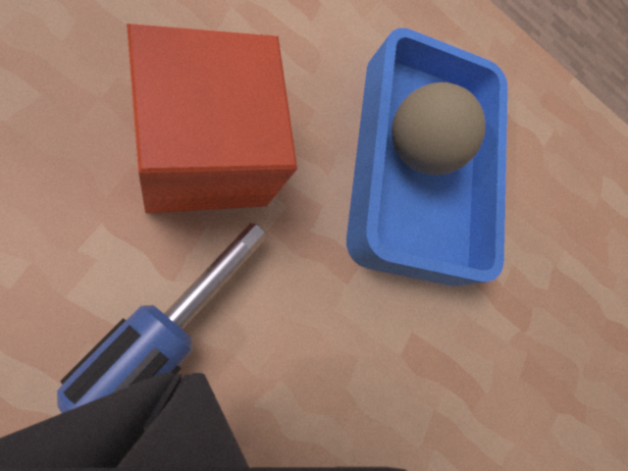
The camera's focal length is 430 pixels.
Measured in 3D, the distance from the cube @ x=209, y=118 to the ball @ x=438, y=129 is 0.10 m.
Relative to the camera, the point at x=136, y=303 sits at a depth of 0.17 m.
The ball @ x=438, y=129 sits 0.18 m from the camera.
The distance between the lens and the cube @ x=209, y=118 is 0.14 m.
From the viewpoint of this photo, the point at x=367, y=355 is 0.20 m away.
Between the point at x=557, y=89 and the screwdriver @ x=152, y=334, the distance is 0.28 m.
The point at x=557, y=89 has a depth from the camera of 0.27 m.
